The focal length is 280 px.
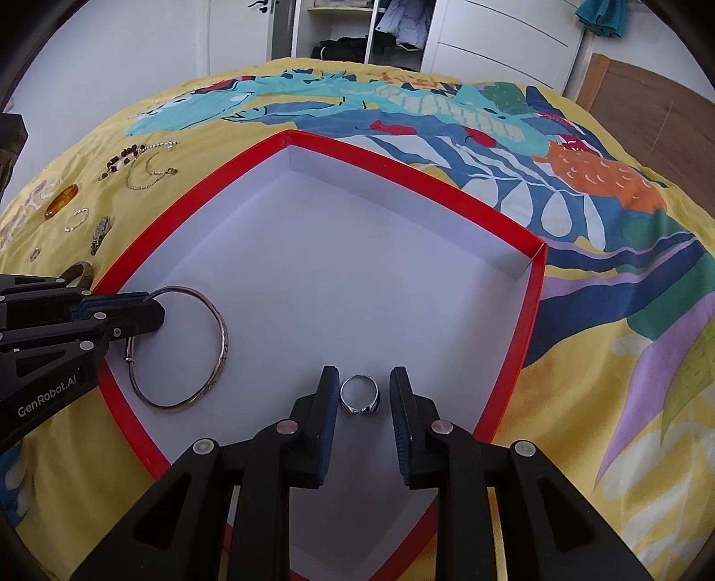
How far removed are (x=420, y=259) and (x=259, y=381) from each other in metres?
0.12

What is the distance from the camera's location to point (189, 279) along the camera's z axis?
0.15 m

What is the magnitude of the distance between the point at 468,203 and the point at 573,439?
14.7cm

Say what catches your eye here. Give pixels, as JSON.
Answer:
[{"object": "ring", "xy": [360, 396]}]

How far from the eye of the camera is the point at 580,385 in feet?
0.38

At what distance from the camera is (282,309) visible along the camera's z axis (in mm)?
142

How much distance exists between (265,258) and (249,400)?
8.6 cm

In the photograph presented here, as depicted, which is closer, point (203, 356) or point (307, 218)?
point (203, 356)

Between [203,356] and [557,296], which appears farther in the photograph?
[557,296]

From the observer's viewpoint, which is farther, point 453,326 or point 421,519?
point 453,326

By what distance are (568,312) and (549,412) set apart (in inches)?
2.88

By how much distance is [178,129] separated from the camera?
292mm

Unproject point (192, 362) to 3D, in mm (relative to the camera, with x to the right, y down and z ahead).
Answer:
(-87, 29, 118)

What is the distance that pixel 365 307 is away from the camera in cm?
14.7

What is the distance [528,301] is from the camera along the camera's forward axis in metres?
0.12

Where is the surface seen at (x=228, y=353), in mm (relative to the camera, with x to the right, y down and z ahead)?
(-67, 24, 124)

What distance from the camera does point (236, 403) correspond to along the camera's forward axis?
111 mm

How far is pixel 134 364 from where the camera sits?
111 mm
